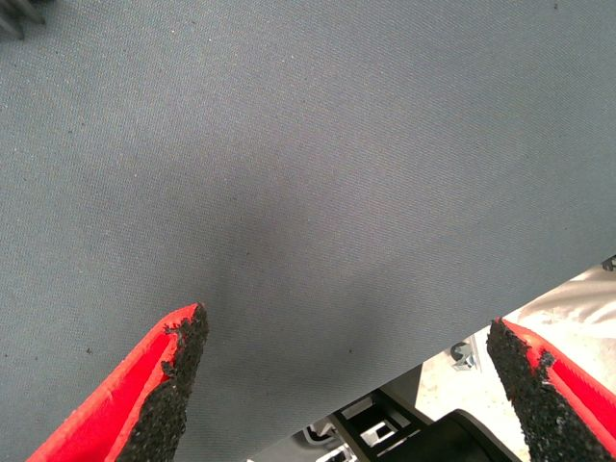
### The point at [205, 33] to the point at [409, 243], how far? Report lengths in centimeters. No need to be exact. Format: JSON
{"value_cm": 13}

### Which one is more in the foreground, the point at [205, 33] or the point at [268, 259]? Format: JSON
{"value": "point at [205, 33]"}

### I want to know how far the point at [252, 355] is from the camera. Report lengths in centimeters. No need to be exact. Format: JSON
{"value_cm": 16}

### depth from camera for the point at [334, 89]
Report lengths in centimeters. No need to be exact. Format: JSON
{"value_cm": 16}

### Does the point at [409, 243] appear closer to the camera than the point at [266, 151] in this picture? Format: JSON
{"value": false}

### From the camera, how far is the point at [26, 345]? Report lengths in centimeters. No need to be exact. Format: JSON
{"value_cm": 13}

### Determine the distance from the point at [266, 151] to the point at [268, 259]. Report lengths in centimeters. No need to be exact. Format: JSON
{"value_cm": 5}

